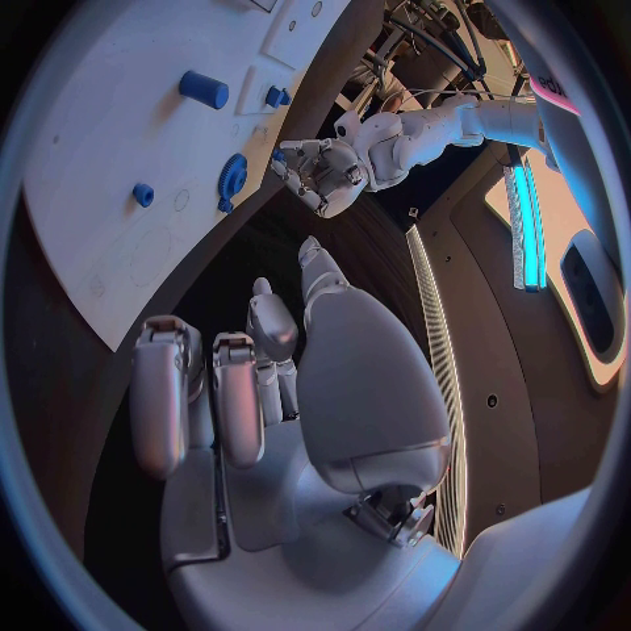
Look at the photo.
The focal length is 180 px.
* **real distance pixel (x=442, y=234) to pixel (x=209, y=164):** 315 cm
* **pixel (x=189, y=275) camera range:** 29 cm
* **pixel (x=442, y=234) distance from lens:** 224 cm
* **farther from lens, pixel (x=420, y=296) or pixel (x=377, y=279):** pixel (x=420, y=296)
